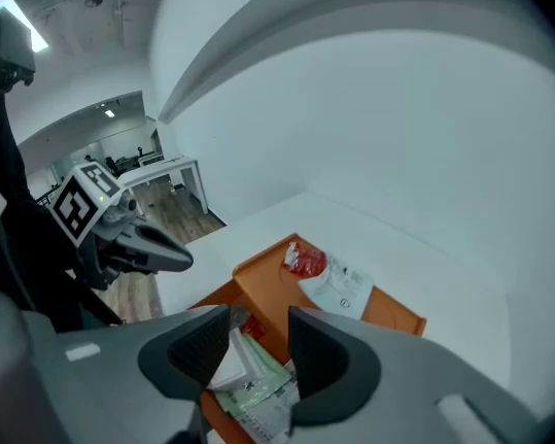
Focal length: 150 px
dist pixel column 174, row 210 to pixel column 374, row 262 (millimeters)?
~2605 millimeters.

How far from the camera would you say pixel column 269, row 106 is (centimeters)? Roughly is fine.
~62 centimeters.

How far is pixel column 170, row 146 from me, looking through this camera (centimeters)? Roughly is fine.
~255 centimeters.

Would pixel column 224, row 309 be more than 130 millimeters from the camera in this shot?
No.

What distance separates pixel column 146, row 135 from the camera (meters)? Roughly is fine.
~3.60 meters.

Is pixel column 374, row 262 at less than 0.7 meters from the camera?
Yes.

